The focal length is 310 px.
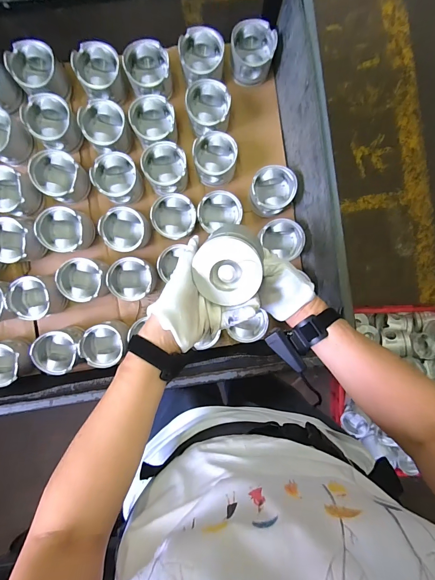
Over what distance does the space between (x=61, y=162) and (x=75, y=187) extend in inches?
2.12

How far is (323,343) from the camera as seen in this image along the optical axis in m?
0.423

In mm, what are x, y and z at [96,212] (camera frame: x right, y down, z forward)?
(-280, -181, 722)

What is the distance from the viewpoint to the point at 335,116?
119.9 centimetres

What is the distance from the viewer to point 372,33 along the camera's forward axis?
3.992 feet

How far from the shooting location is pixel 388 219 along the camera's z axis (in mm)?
1242

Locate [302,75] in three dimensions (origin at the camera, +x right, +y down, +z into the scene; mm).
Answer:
(159, -404, 585)

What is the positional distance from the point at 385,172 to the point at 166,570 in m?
1.396

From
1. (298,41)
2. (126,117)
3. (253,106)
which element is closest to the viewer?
(298,41)

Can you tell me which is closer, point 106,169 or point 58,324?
point 106,169

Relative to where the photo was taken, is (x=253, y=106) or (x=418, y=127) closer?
(x=253, y=106)

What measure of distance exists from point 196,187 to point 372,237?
848 mm

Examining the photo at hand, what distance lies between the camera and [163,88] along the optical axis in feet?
2.217

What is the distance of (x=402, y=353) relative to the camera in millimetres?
1023

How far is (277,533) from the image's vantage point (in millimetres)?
205

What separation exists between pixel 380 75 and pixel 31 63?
124.2cm

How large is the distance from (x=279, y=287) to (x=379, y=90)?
1.228 metres

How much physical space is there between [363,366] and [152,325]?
262 millimetres

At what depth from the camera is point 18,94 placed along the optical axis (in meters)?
0.658

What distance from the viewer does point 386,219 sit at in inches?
48.84

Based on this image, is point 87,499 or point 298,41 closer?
point 87,499

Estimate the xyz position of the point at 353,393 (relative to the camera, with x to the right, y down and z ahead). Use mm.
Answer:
(171, 130, 392)

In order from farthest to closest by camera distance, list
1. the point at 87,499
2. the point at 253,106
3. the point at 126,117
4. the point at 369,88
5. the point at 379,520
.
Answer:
the point at 369,88
the point at 253,106
the point at 126,117
the point at 87,499
the point at 379,520
